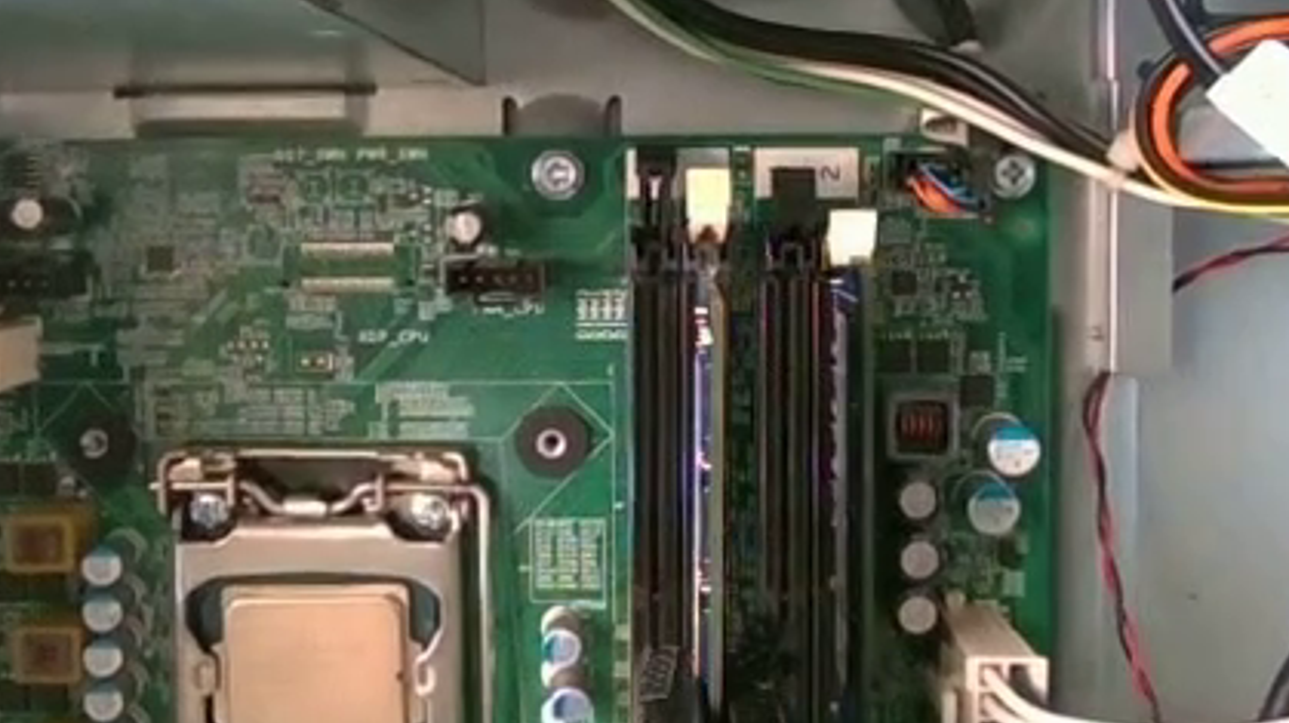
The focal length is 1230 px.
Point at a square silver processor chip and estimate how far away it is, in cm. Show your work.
Location: (315, 675)
Opposite edges: (219, 686), (410, 686)
Span in the image = 410 - 219 = 191 px
Physical span ≈ 3.1 cm
Depth = focal length · physical span / span in the image = 1230 · 3.1 / 191 = 20.0 cm
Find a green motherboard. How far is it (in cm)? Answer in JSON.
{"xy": [143, 499], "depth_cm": 19.8}
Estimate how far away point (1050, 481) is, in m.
0.203
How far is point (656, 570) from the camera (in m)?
0.191
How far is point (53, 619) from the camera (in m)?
0.193
